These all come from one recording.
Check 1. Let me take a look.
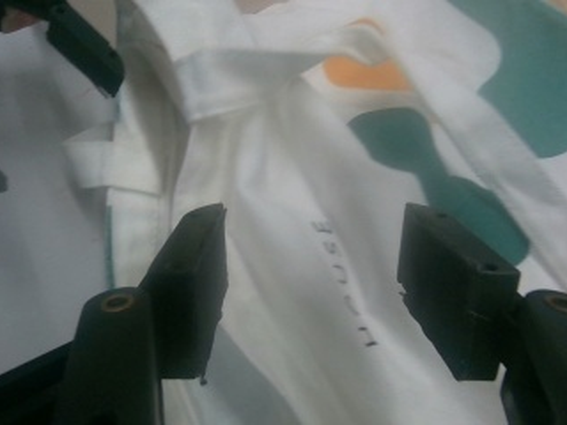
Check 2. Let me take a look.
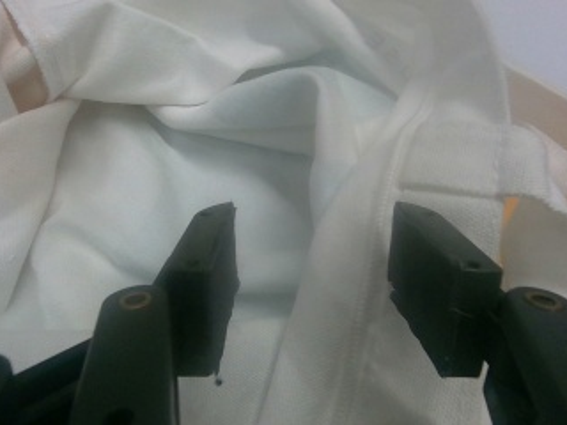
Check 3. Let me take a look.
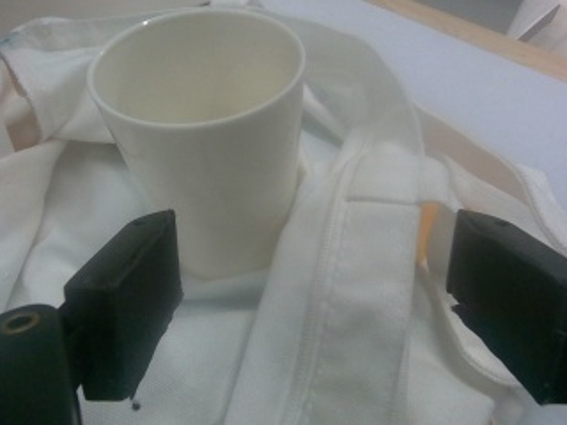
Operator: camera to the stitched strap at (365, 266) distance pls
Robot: Approximately 5.7 inches.
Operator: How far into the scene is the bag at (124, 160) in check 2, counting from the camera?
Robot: Approximately 7.6 inches.
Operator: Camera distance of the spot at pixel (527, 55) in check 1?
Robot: Approximately 9.1 inches.
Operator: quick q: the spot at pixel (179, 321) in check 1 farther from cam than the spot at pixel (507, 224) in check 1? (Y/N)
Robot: N.
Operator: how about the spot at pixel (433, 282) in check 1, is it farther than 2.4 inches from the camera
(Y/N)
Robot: Y.
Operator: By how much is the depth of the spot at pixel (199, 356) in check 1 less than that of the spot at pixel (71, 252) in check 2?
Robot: 3.5 inches.
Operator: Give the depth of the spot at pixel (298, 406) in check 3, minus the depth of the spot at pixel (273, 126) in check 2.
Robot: -2.0 inches.
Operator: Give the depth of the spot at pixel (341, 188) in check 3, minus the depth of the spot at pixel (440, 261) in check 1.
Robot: 3.0 inches.
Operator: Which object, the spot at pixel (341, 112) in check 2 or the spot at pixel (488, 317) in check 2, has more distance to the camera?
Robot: The spot at pixel (341, 112) in check 2.
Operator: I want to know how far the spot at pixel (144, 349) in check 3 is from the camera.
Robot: Approximately 2.8 inches.
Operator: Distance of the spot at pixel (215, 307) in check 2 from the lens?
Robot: Approximately 3.0 inches.
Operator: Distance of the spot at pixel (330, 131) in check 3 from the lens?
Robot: Approximately 8.8 inches.
